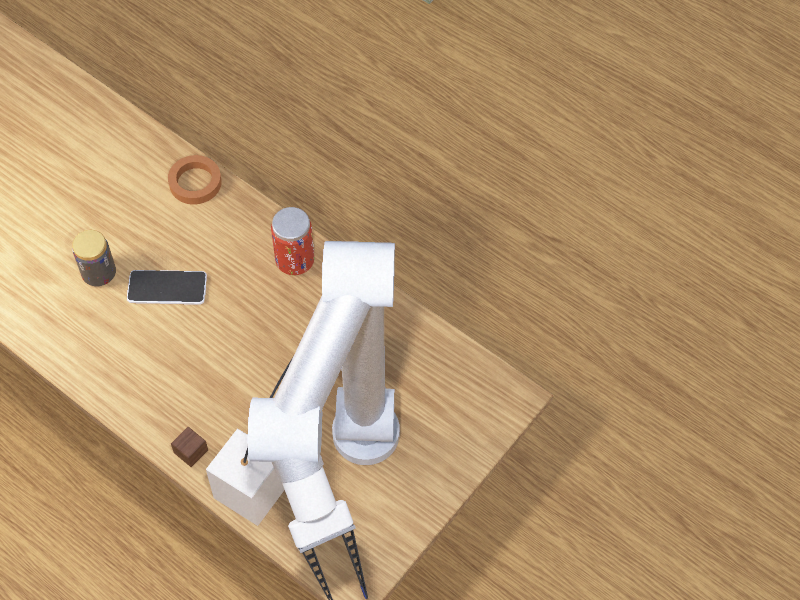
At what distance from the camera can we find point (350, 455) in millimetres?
2695

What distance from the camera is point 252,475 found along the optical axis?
8.392ft

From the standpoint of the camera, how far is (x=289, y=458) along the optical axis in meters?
2.179

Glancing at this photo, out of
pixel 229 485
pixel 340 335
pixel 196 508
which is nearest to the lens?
pixel 340 335

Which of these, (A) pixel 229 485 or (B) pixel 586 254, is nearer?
(A) pixel 229 485

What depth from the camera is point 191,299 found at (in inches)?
113.89

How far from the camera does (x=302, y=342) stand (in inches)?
85.73

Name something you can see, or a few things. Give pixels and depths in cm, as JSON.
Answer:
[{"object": "jar", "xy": [292, 241], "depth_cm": 282.3}]

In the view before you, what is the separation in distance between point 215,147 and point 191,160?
962 millimetres

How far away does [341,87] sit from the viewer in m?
4.108

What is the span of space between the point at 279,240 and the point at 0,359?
1175 millimetres

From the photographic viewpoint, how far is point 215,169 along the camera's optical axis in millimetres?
3036

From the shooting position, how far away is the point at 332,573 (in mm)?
2611

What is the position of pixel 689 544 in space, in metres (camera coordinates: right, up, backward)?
(0.695, -0.587, -3.415)

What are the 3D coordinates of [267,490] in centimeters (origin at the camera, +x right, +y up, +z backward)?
(-24.2, -34.8, -259.7)

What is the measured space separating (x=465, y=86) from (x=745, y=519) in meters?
1.477

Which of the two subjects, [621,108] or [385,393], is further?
[621,108]

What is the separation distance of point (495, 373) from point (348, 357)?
52.4 centimetres
